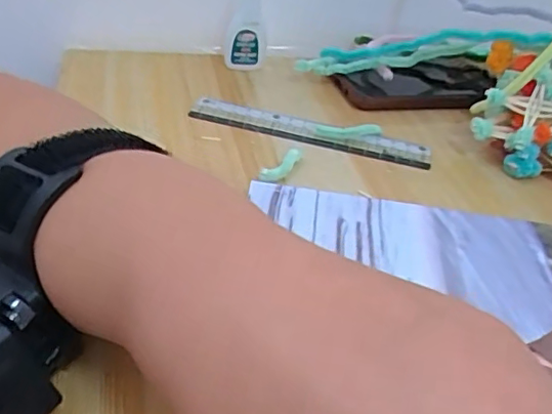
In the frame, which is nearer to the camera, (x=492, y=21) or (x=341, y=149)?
(x=341, y=149)

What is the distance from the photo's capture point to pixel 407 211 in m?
0.311

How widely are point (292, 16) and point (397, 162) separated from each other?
6.44 inches

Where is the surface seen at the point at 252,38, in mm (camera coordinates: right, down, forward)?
(-17, -125, 426)

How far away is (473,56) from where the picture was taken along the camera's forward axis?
1.527 feet

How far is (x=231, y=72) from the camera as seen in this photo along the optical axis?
0.439 meters

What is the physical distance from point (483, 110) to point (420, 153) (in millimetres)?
58

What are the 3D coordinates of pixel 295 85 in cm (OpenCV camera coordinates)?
(1.5, -9.4, 44.4)

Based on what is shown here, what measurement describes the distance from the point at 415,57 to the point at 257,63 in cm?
11.9

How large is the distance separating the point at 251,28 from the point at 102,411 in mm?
315

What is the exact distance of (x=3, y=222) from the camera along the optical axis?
181mm

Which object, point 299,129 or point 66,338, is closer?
point 66,338

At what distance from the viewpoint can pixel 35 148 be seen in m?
0.193

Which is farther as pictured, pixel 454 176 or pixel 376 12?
pixel 376 12

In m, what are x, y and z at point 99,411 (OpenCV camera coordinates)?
(-0.062, 0.072, 0.201)

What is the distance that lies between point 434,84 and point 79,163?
1.194 feet

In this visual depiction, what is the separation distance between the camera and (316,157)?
1.186 feet

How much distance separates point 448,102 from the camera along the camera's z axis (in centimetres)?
43.5

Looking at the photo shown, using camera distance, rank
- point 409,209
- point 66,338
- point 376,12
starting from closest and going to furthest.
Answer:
point 66,338 → point 409,209 → point 376,12

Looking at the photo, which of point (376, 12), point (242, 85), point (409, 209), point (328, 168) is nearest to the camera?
point (409, 209)

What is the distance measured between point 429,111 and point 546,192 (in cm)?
10.6

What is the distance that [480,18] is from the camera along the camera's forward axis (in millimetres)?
431

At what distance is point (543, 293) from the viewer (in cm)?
27.2
